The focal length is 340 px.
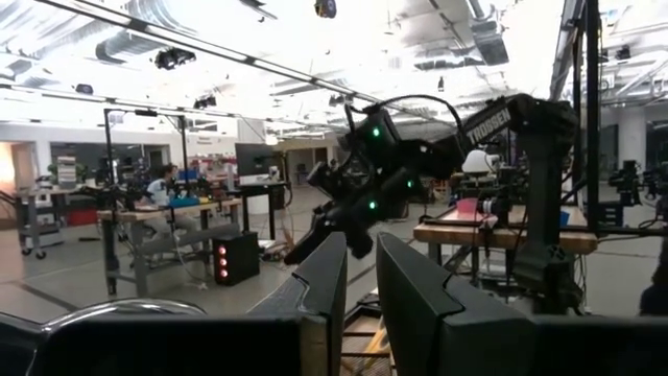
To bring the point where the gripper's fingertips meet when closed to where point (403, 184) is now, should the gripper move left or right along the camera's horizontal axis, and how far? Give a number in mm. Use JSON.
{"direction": "right", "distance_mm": 80}

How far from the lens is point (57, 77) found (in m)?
4.579

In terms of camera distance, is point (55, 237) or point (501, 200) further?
point (55, 237)

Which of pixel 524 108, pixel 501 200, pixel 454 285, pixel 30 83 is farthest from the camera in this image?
pixel 30 83

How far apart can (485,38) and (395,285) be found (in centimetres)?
478.5

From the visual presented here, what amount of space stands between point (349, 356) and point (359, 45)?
4.496 meters

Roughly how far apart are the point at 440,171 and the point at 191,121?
511.2 centimetres

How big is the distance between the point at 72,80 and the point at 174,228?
2.973 meters

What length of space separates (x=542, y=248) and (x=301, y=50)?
173.58 inches

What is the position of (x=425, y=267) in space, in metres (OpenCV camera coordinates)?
(0.021, 0.018, 0.078)

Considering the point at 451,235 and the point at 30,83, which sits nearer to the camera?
the point at 451,235

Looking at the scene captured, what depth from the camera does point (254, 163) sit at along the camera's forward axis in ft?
14.807

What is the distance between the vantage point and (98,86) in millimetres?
4775

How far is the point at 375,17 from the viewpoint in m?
3.900

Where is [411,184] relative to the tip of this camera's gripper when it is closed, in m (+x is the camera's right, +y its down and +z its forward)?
(0.091, -0.028, 0.345)

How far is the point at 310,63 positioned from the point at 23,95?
157.94 inches

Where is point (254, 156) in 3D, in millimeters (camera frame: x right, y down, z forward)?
(-1098, -465, 4523)

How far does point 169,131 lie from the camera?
4807 mm

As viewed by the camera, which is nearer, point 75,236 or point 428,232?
point 428,232

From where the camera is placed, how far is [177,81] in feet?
16.481

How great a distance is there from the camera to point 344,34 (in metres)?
4.162

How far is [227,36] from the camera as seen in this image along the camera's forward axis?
3858 millimetres

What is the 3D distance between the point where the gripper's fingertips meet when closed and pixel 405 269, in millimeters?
33

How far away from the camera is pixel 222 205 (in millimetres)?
3817

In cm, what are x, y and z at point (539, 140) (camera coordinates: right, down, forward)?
(34.5, -8.6, 57.1)

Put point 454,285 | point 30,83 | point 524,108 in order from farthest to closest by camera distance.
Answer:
point 30,83
point 524,108
point 454,285

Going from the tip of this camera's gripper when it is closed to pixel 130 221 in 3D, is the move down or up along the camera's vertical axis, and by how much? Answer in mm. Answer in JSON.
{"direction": "down", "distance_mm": 272}
